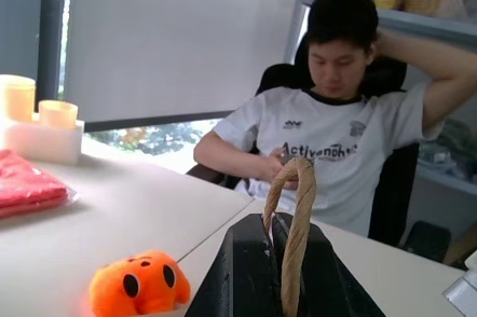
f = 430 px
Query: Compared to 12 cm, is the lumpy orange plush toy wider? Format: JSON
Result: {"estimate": false}
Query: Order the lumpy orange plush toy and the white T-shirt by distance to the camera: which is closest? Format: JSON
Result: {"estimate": "lumpy orange plush toy"}
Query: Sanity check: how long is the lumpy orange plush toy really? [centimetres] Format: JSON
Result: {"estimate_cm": 8.5}
